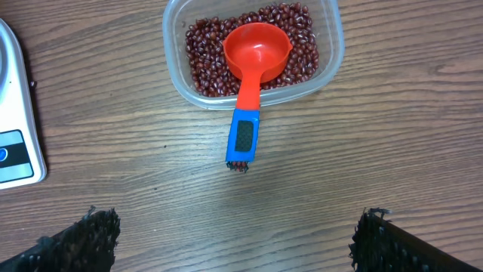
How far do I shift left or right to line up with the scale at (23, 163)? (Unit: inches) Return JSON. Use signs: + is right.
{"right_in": -9.7}

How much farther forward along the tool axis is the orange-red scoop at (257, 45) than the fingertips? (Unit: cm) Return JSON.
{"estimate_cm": 20.8}

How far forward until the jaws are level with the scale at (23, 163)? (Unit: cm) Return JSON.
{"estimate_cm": 16.4}

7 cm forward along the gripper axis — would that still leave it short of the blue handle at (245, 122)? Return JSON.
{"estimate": true}

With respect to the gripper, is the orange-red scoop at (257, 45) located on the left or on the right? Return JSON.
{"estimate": "right"}

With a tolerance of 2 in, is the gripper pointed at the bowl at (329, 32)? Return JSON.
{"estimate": false}

